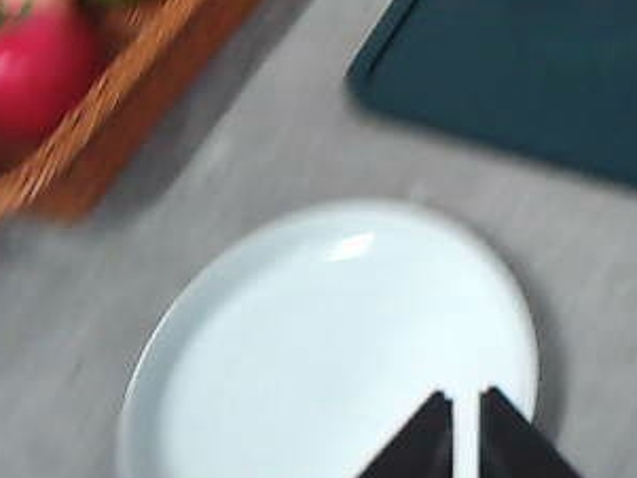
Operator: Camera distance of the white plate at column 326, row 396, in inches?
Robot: That's 16.9 in.
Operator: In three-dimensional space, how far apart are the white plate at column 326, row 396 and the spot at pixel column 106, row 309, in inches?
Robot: roughly 5.5 in
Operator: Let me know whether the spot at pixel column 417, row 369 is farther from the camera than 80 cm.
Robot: no
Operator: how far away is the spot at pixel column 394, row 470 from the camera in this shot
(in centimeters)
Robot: Depth: 9.9 cm.
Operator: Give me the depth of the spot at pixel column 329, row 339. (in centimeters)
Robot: 44.4 cm, roughly.
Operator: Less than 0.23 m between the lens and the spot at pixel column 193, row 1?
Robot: no
